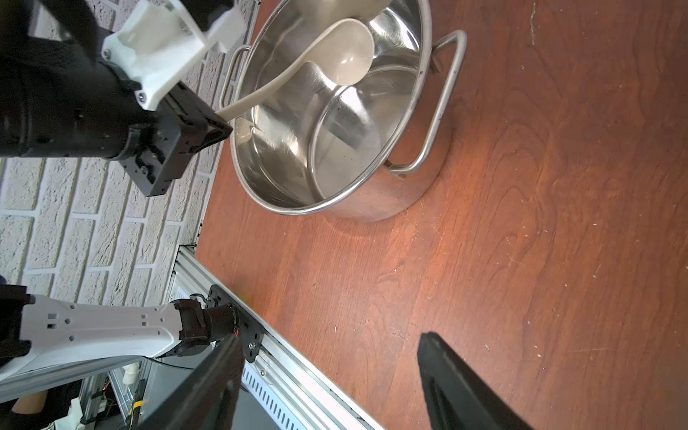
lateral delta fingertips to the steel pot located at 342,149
Right 0.013 meters.
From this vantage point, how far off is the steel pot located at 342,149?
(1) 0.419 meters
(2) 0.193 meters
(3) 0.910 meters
(1) 0.419 meters
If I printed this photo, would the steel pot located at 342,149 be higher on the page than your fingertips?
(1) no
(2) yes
(2) yes
